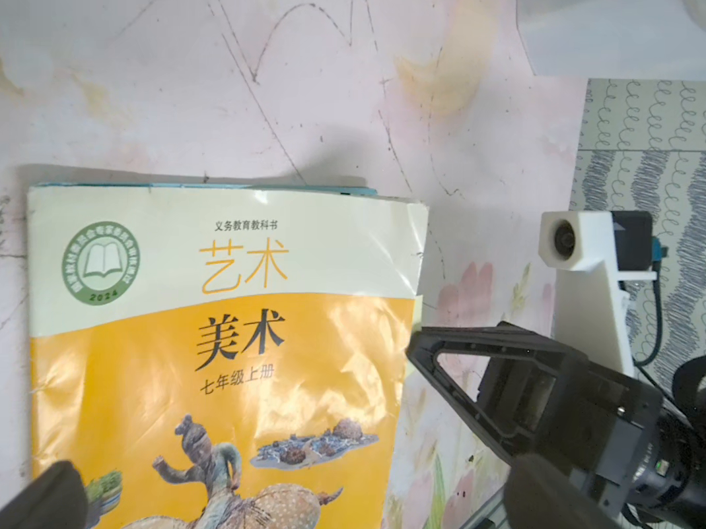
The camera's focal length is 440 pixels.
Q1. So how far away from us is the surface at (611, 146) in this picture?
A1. Roughly 23.4 inches

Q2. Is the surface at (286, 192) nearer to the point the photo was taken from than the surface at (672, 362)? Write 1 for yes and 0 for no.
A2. 1

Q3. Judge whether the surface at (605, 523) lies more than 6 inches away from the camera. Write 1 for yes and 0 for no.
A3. 0

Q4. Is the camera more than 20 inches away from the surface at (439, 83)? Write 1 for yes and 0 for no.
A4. 0

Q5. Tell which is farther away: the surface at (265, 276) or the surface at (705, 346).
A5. The surface at (705, 346)

